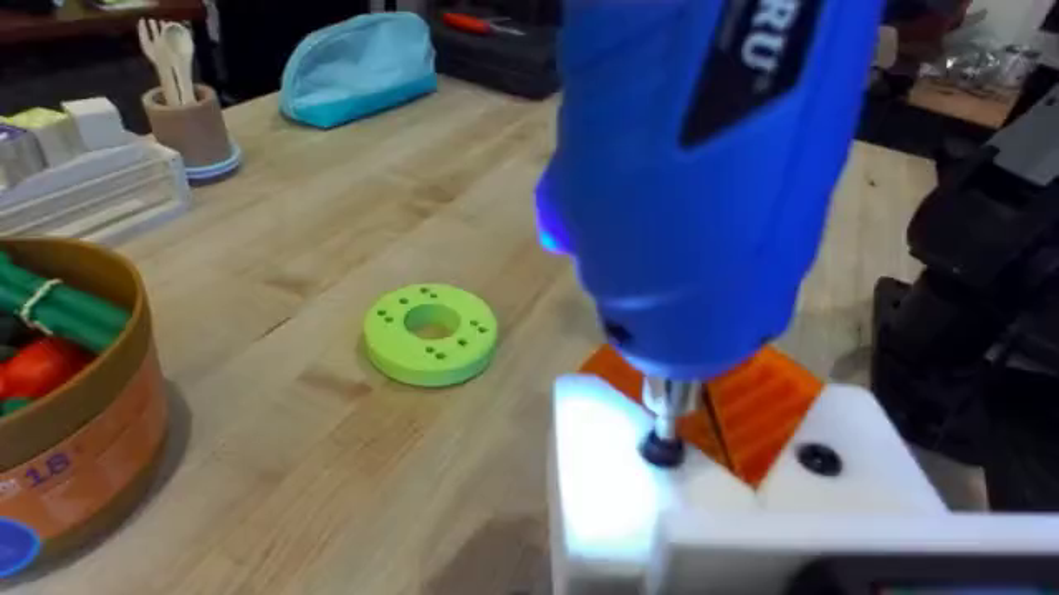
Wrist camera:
The span of the green disc at pixel [427, 321] from edge to edge is 0.09 m.
When the blue pouch at pixel [358, 71] and the green disc at pixel [427, 321] are compared by distance to the camera, the closer is the green disc.
Measured in 3D, the distance from the green disc at pixel [427, 321] to the blue pouch at pixel [358, 71] is 0.40 m.
